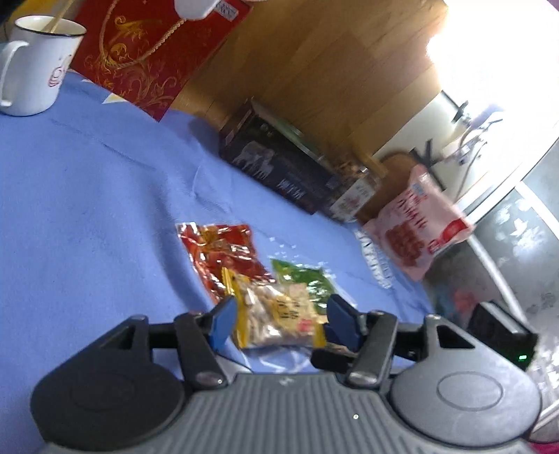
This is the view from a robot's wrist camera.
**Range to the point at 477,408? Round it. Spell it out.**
four centimetres

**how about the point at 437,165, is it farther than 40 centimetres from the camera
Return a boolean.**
true

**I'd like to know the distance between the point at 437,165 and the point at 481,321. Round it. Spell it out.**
fifty-four centimetres

